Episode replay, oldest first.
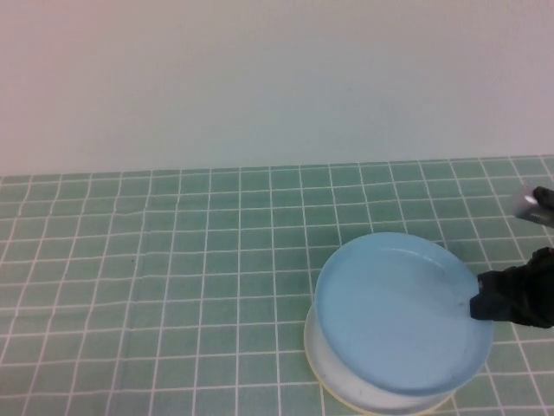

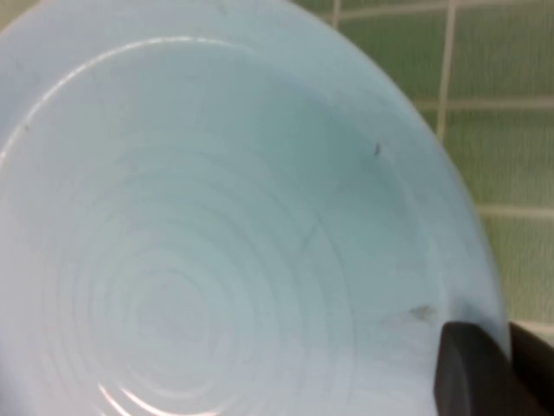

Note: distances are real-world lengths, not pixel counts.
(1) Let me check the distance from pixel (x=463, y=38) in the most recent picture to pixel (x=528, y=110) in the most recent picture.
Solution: 3.9 centimetres
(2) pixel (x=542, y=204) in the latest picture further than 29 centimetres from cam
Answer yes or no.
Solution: No
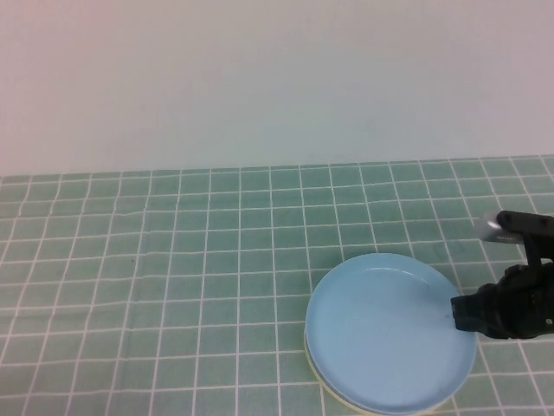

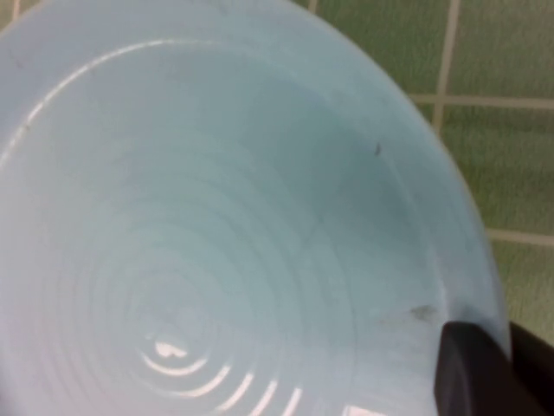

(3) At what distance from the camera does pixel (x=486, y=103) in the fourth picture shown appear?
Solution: 17.7 centimetres
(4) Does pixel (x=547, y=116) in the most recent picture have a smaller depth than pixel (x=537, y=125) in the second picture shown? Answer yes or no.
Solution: Yes
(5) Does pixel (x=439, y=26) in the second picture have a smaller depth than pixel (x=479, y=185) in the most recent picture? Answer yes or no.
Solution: No
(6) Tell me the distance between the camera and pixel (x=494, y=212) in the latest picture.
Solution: 17.5 centimetres
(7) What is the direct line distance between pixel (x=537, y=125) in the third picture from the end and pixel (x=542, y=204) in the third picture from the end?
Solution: 3.0 centimetres
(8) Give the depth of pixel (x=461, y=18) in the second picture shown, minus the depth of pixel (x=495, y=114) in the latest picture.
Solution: 3.7 centimetres
